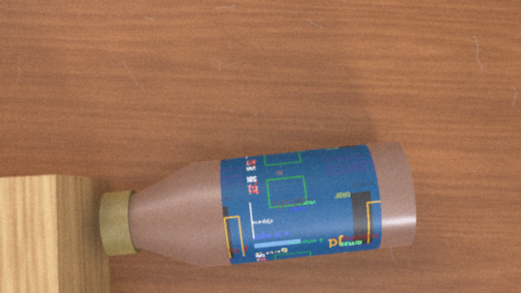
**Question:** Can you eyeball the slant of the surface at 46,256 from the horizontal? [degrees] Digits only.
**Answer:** 0

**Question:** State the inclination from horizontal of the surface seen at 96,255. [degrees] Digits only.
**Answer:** 90

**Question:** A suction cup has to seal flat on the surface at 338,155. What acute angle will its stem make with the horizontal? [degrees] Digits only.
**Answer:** 36

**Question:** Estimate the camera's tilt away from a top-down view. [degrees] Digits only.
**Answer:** 5

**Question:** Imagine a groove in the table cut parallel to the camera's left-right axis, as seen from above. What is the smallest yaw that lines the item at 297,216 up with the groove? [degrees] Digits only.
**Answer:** 6

